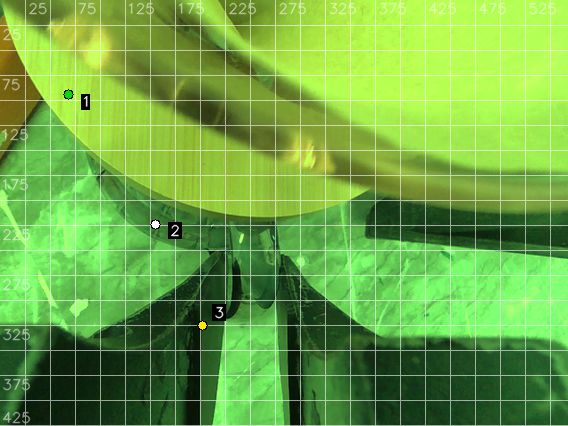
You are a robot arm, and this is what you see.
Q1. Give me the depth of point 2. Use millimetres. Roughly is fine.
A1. 178

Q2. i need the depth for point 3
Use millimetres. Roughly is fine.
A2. 86

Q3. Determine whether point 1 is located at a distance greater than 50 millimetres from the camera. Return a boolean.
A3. true

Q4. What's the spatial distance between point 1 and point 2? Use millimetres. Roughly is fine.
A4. 101

